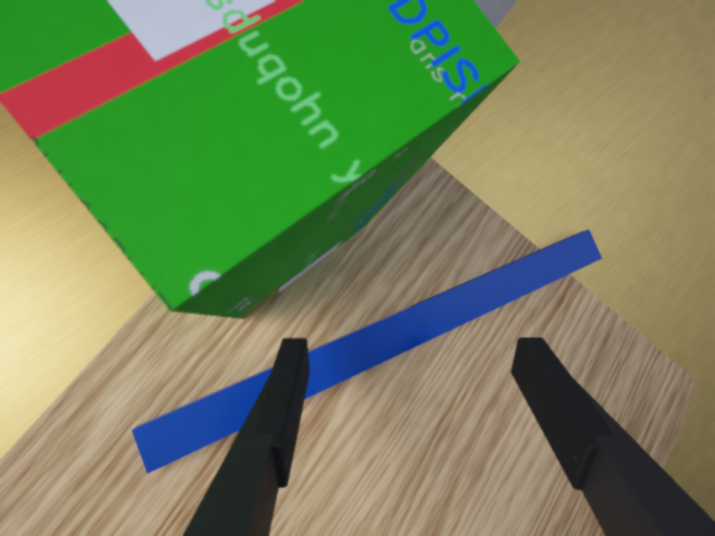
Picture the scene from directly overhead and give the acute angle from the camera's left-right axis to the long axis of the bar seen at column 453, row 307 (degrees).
Around 23 deg.
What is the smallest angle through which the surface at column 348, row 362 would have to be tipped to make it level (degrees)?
Around 0 deg.
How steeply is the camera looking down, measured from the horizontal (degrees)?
Around 75 deg.
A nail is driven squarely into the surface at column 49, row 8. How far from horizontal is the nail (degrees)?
Around 90 deg.
